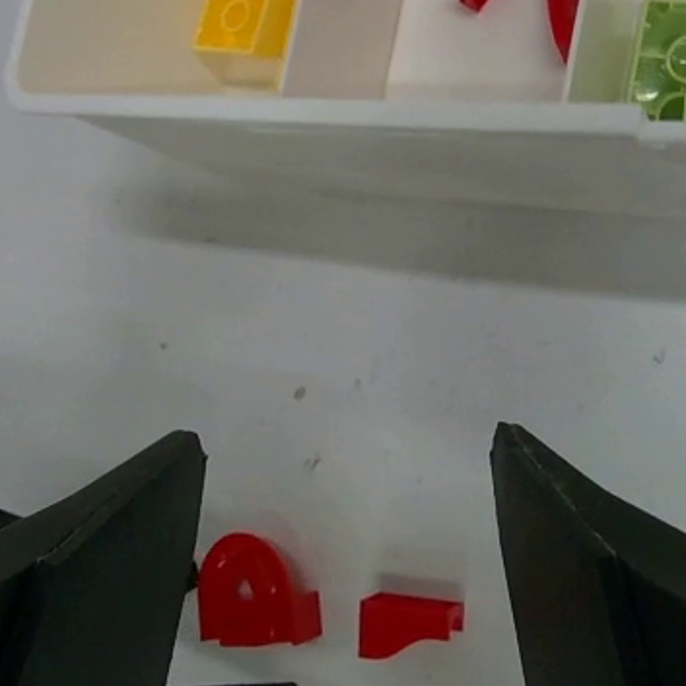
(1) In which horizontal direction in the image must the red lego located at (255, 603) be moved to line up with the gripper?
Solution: Right
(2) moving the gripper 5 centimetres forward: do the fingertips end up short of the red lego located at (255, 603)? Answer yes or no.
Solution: No
